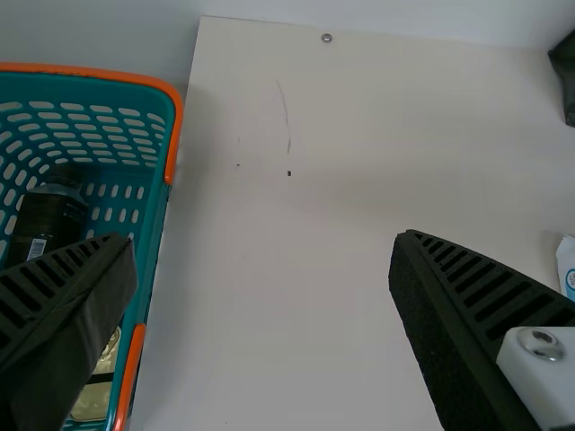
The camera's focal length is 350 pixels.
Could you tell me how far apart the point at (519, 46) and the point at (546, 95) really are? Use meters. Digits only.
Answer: 0.083
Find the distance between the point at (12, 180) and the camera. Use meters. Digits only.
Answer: 0.444
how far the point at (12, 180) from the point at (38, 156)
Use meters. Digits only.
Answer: 0.048
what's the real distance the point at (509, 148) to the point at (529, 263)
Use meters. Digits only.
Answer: 0.144
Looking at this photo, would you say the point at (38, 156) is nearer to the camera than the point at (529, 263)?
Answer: no
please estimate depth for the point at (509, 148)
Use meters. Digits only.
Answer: 0.430
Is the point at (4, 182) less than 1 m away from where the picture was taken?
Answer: yes
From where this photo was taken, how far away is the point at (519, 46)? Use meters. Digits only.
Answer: 0.488
